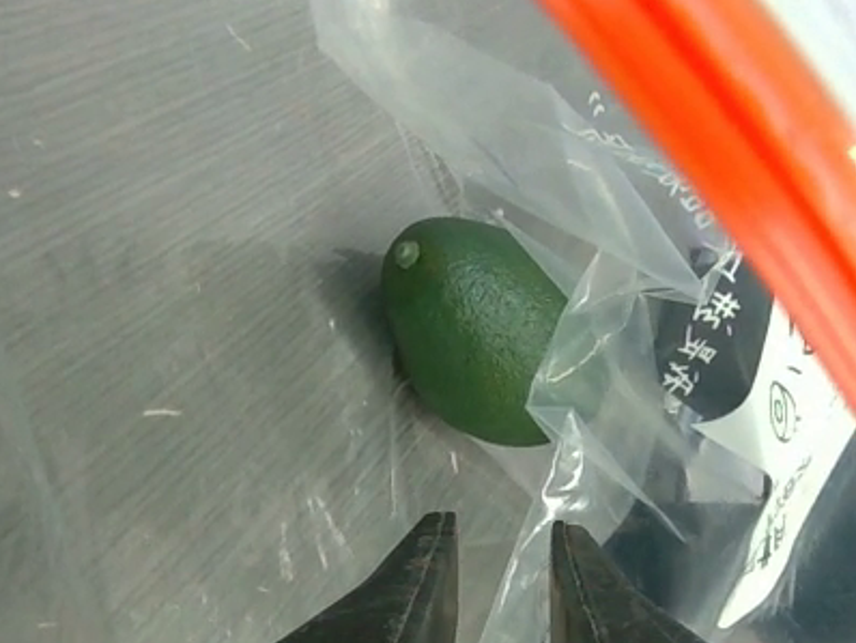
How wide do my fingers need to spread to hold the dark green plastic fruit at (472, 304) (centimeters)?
roughly 4.6 centimeters
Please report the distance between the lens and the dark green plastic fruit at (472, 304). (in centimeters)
roughly 23.0 centimeters
